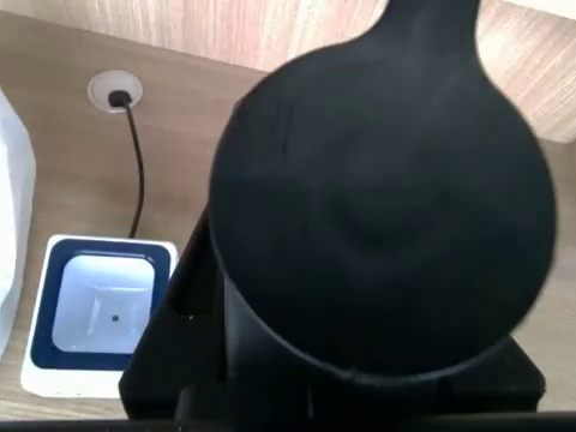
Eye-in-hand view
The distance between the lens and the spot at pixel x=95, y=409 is 31.7 centimeters.
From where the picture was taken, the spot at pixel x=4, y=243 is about 29.3 centimeters away.
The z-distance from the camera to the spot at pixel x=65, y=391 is 28.1 centimeters.
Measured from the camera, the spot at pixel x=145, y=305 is 31.5 centimeters away.
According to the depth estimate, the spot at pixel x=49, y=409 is 31.3 centimeters from the camera.
